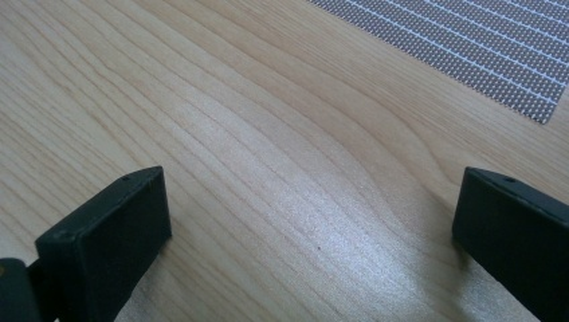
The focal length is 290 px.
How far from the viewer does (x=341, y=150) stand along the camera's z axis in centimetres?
10.9

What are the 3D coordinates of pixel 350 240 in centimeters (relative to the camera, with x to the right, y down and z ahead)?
(2.2, 2.6, 9.4)

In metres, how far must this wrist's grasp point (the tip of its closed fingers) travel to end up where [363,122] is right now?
0.03

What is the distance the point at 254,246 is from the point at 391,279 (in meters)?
0.04

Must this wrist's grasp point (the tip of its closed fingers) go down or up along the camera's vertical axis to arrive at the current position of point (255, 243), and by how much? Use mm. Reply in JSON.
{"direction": "down", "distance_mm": 18}

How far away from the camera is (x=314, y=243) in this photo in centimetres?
9.4

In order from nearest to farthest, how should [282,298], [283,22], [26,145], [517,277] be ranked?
[517,277], [282,298], [26,145], [283,22]

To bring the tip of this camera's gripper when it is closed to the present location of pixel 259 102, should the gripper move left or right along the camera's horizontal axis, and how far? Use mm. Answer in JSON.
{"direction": "left", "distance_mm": 19}

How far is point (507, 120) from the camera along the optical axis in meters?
0.11

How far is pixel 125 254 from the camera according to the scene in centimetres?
6.5

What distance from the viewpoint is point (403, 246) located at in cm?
9.3

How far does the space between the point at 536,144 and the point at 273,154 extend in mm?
99

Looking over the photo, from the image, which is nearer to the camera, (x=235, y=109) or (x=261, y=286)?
(x=261, y=286)

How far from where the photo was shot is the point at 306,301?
87 mm

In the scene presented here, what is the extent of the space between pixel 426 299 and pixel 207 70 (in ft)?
0.39

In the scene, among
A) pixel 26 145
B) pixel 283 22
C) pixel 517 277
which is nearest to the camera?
pixel 517 277

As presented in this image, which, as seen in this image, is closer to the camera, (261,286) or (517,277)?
(517,277)

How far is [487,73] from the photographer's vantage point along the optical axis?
12.5 centimetres

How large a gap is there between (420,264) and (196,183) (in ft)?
0.26

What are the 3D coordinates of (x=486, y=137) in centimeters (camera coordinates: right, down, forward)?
(7.8, -0.9, 11.1)

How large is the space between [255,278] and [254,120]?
0.06 metres

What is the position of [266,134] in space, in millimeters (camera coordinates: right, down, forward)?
(-6, -10, 112)

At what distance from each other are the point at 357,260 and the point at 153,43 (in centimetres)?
12.7

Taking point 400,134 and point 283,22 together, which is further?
point 283,22

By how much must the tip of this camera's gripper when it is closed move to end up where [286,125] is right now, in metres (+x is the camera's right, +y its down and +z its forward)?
(-0.008, -0.022, 0.002)

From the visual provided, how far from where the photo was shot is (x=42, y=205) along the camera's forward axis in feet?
0.33

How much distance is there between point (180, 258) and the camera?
9.2 centimetres
